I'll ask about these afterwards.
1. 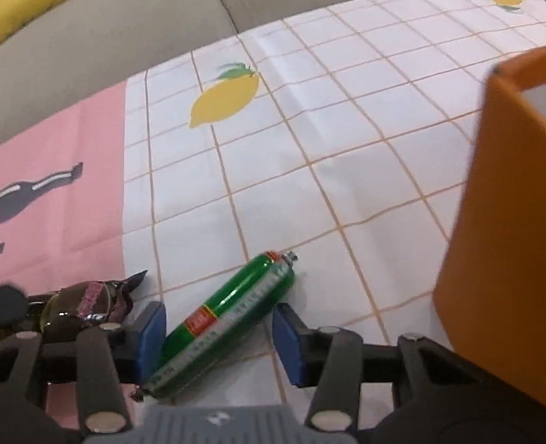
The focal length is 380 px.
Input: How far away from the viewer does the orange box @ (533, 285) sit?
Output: about 7.9 cm
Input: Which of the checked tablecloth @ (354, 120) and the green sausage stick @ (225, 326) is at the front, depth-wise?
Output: the green sausage stick
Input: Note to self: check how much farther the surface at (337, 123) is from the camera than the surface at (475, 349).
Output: about 11.6 cm
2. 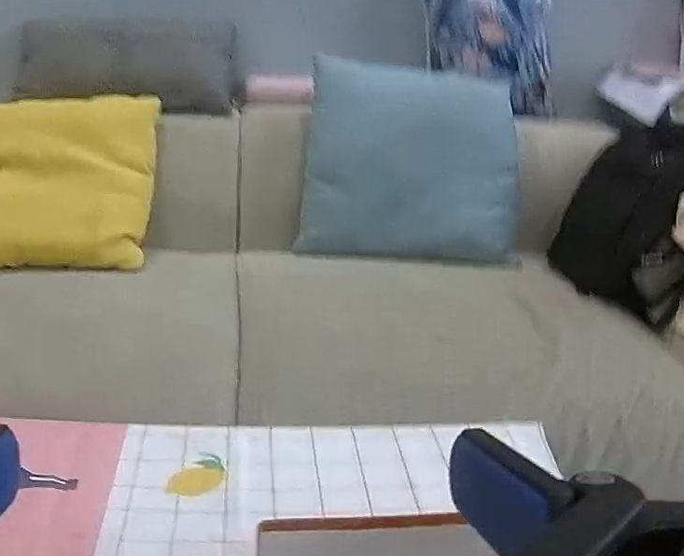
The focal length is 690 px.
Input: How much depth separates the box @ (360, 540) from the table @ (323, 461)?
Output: about 26.5 cm
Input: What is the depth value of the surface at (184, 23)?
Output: about 146.8 cm
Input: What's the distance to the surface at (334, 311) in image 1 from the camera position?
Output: about 16.9 cm
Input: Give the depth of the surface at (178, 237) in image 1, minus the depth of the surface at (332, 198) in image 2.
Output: -114.5 cm
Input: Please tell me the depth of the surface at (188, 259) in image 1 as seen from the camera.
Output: about 20.3 cm
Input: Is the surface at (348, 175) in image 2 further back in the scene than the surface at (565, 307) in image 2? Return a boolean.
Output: true
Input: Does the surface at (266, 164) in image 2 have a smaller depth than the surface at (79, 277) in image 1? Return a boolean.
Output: false
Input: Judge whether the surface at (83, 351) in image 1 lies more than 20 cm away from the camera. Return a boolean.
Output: false
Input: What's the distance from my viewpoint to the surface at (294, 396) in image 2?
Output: about 90.3 cm
